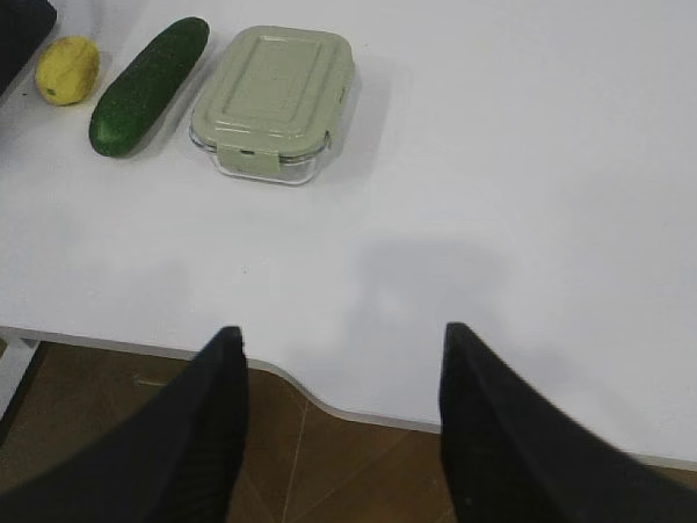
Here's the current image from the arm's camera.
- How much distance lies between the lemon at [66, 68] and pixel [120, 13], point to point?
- It comes to 4.9in.
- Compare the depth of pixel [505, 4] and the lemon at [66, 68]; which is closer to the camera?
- That's the lemon at [66, 68].
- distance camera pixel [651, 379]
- Around 13.7in.
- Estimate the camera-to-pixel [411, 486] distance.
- Pixel [411, 486] sits about 39.6in away.
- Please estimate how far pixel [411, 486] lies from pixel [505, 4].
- Close to 30.9in.
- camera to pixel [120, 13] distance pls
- Depth: 22.3in.
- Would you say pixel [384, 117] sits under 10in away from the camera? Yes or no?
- No
